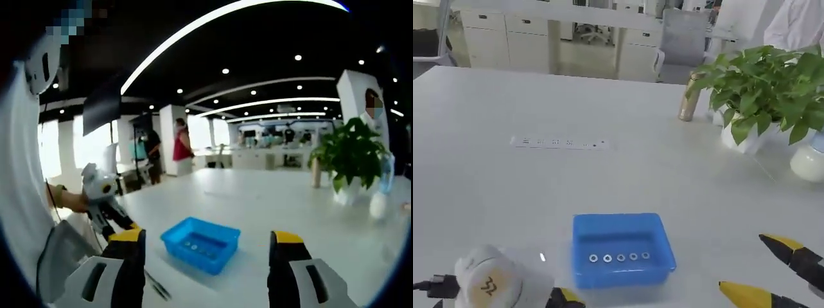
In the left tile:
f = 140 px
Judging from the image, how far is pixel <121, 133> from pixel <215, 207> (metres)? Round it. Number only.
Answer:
4.32
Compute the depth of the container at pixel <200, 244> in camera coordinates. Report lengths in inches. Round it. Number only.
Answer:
13
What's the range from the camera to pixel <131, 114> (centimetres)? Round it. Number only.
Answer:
381
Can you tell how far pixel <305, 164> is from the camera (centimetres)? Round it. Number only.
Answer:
208
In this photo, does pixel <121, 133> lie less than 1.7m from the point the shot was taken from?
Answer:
no
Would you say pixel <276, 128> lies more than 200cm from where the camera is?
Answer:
yes
